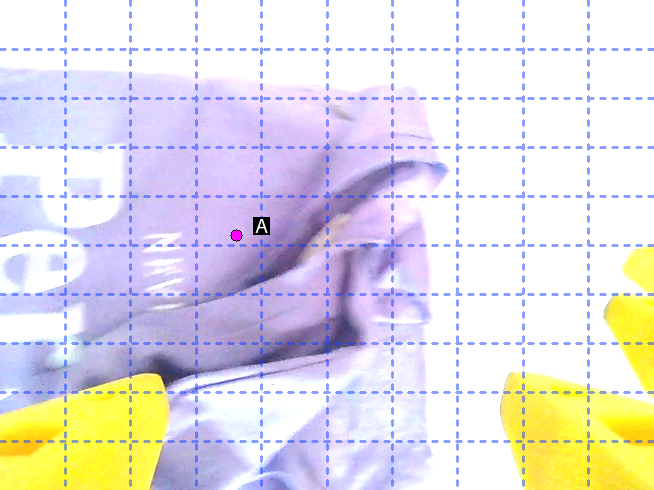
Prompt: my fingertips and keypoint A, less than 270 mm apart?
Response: yes

